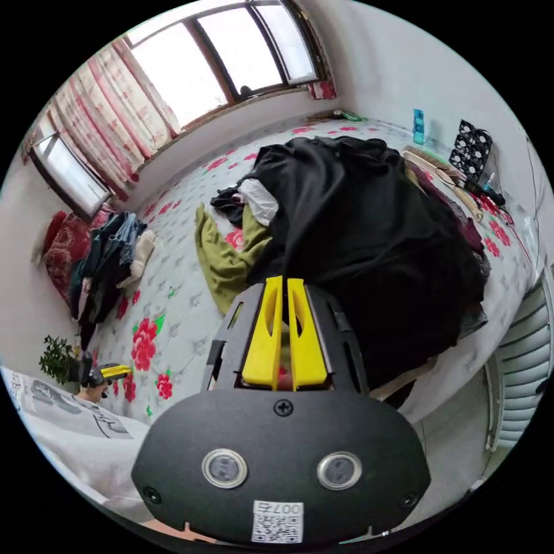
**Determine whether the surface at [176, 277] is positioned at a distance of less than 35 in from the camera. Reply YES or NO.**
YES

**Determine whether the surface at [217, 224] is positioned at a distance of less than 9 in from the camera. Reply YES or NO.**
NO

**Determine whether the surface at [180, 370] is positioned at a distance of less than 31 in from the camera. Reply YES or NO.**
YES

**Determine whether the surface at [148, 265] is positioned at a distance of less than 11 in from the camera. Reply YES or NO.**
NO

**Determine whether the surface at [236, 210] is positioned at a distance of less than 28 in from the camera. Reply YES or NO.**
YES

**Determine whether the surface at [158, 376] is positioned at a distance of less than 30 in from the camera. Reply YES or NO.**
YES

